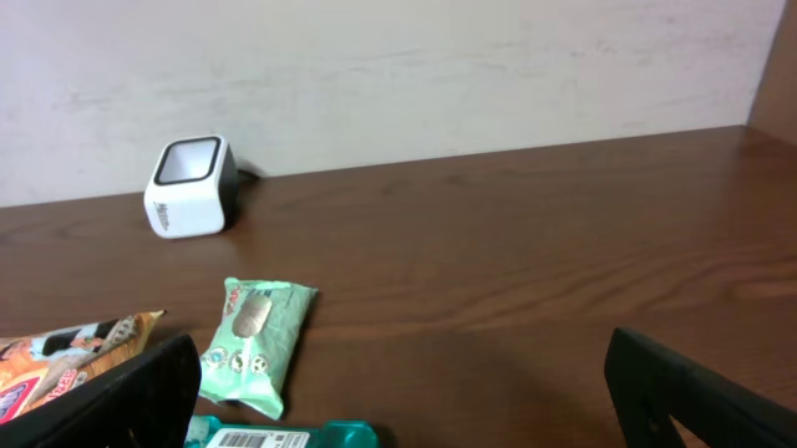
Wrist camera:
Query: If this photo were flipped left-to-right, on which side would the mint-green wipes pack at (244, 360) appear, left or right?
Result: right
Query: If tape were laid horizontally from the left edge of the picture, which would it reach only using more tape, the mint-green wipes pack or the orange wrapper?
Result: the mint-green wipes pack
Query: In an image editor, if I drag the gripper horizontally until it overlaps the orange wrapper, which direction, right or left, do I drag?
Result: left
